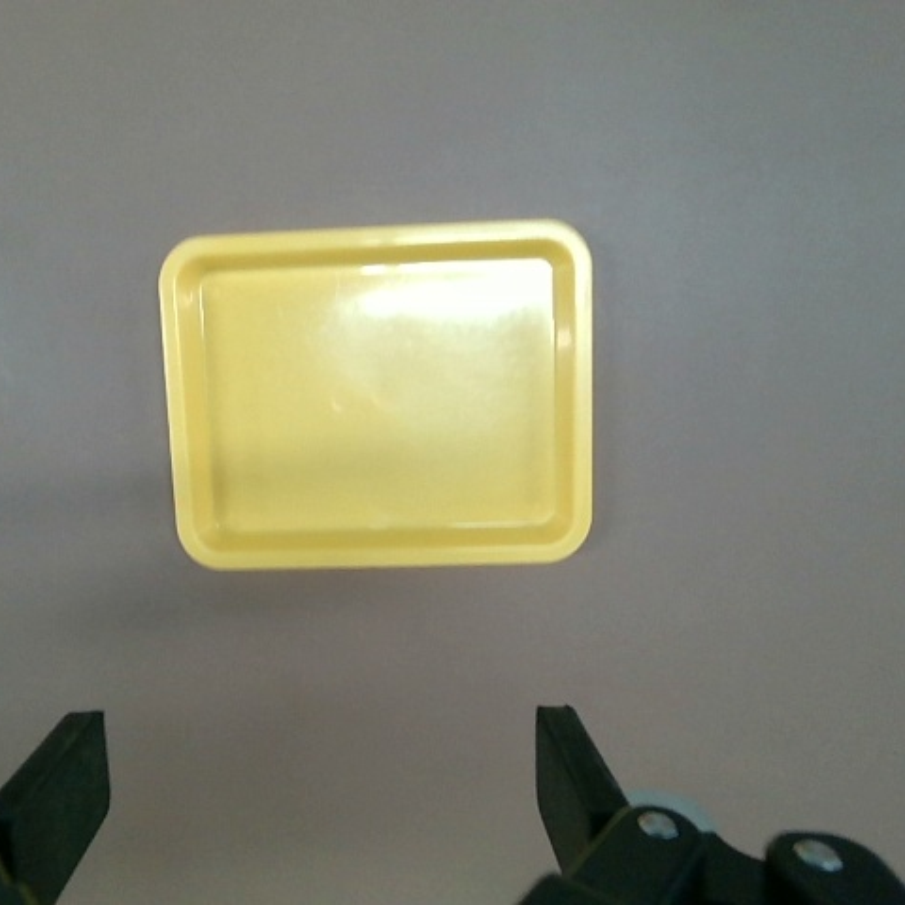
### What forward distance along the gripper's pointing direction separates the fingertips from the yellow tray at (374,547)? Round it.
about 16 inches

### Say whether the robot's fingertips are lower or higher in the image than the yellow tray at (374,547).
lower

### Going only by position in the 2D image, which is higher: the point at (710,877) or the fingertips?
the fingertips

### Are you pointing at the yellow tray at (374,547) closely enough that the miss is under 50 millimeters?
no

